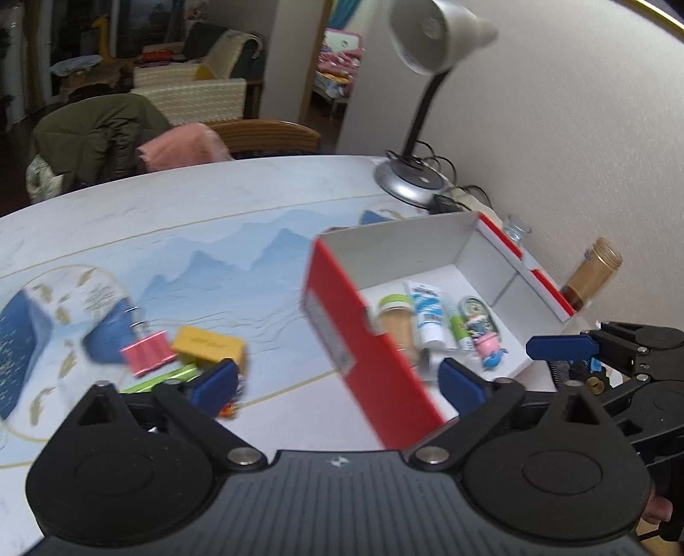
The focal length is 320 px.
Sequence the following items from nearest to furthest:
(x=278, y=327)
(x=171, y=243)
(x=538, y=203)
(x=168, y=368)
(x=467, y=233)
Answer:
(x=168, y=368) → (x=278, y=327) → (x=171, y=243) → (x=467, y=233) → (x=538, y=203)

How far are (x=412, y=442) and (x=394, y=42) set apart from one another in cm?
56.3

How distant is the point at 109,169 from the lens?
35.56 inches

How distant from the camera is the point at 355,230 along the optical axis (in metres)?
0.34

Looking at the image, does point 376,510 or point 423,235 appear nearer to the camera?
point 376,510

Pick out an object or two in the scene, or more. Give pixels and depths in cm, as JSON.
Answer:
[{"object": "desk lamp", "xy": [411, 184], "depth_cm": 63.2}, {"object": "brown jar", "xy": [592, 274], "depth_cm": 38.8}]

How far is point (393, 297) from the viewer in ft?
1.24

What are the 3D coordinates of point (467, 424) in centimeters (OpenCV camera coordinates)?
(3.3, 3.6, 7.2)

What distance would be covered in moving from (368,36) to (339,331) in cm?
113.3

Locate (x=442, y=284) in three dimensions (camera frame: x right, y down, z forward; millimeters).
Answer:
(161, -1, 482)

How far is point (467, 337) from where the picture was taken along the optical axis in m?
0.40

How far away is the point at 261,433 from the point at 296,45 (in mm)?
2212

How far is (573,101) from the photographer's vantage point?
470mm

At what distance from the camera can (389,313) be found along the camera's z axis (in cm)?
36.6

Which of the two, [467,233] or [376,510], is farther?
[467,233]

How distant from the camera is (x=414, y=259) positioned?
0.45 metres

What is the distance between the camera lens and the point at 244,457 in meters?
0.06

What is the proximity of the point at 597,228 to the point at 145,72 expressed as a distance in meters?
2.80
